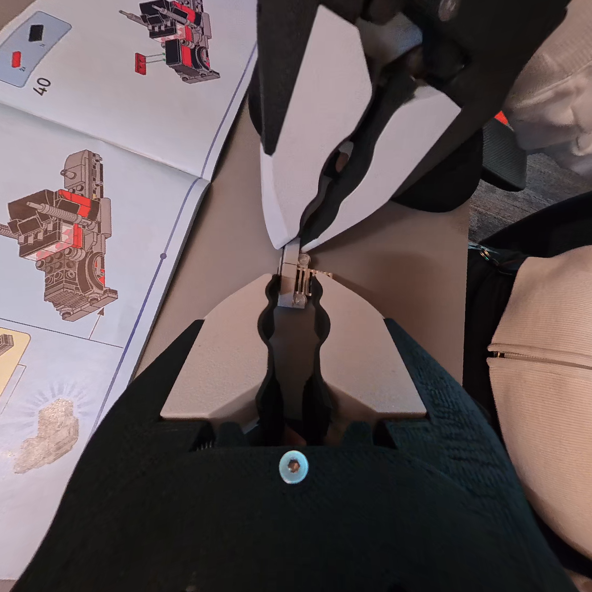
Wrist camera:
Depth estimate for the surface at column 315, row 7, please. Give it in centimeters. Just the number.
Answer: 6.5
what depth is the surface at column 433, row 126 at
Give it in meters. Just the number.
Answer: 0.096
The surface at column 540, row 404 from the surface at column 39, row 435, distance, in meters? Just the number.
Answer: 0.308
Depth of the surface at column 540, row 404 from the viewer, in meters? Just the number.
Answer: 0.187
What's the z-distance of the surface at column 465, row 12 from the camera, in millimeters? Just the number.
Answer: 70
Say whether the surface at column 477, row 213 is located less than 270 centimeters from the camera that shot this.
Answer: yes
